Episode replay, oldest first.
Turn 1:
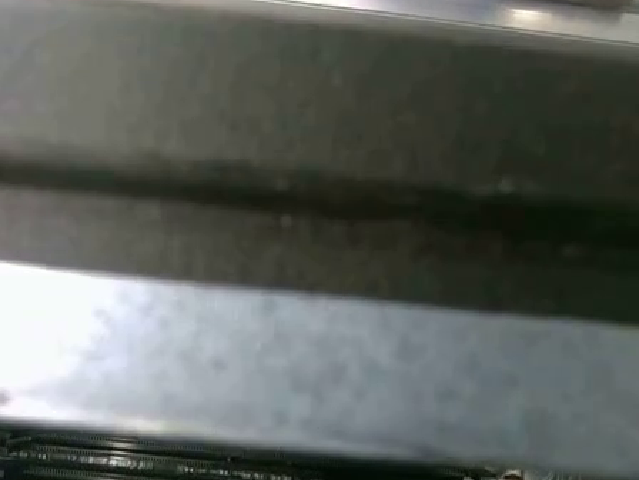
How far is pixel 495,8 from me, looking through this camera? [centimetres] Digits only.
22.5
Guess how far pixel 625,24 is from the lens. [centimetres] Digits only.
22.6
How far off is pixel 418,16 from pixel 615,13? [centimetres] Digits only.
7.8
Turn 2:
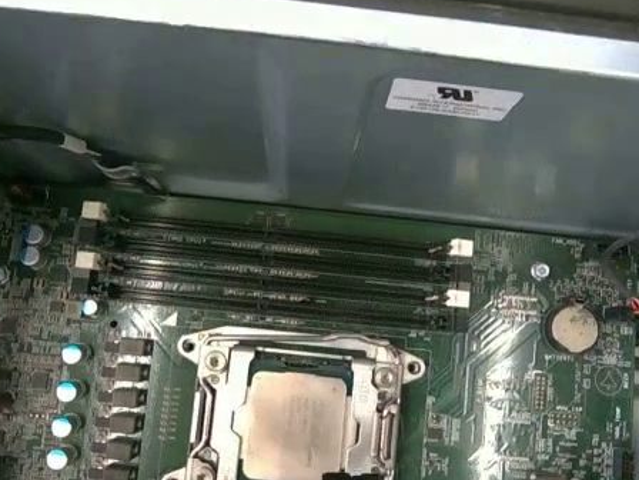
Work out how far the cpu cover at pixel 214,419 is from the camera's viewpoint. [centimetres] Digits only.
22.2
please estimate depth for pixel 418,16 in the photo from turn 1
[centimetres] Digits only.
22.2
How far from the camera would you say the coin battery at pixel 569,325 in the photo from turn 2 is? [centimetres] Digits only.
23.6
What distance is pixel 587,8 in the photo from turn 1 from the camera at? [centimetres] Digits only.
22.7
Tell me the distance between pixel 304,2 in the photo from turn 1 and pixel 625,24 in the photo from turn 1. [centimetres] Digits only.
12.5
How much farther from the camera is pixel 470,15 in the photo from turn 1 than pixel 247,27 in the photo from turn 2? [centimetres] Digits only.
12.8
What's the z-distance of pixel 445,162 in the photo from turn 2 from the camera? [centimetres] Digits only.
18.1
